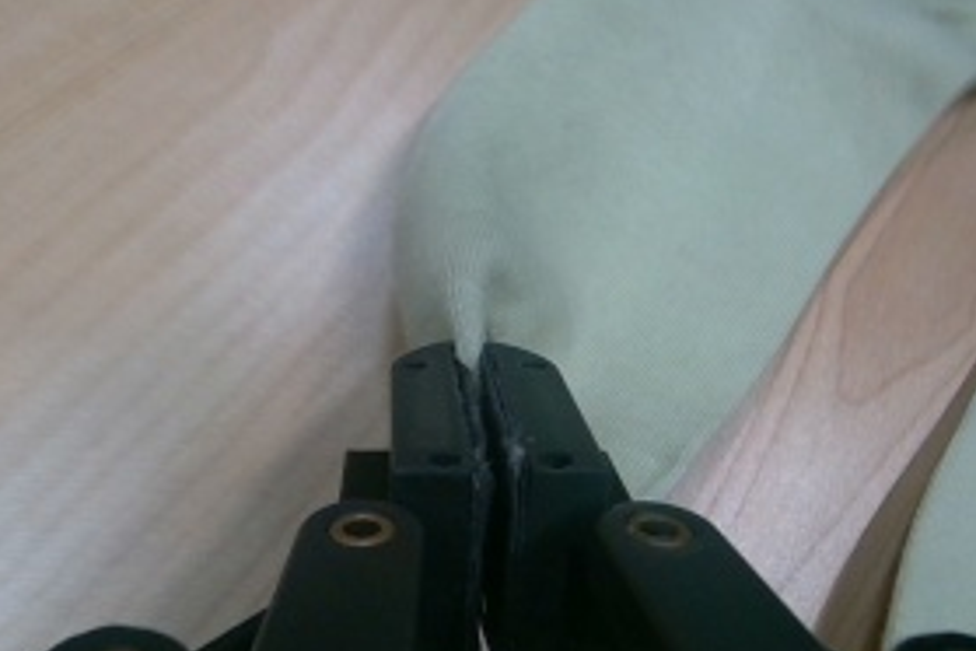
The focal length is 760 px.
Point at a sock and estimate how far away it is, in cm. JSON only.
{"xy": [666, 141], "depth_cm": 14.1}
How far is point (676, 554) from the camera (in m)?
0.069
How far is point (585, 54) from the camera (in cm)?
14.7
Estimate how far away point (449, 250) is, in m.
0.121
